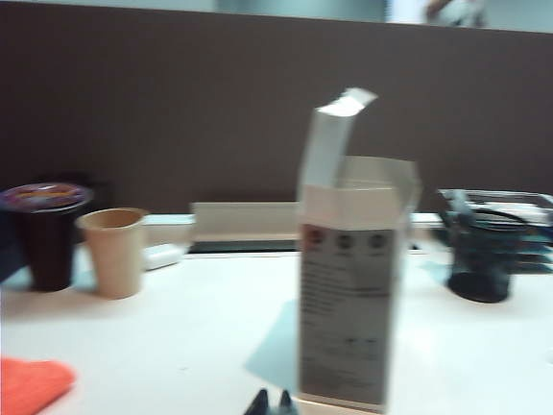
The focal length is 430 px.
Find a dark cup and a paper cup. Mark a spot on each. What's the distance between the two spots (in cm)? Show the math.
Dark cup: at (43, 210), depth ≈ 48.4 cm
Paper cup: at (113, 232), depth ≈ 49.2 cm
Offset across the image ≈ 7.8 cm
Depth offset = 49.2 − 48.4 = 0.8 cm
Distance = √(offset across the image² + depth offset²) = √(7.8² + 0.8²) = 7.8 cm
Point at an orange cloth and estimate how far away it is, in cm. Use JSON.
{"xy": [33, 384], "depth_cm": 35.6}
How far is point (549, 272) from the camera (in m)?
0.65
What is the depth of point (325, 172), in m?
0.31
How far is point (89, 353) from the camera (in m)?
0.43
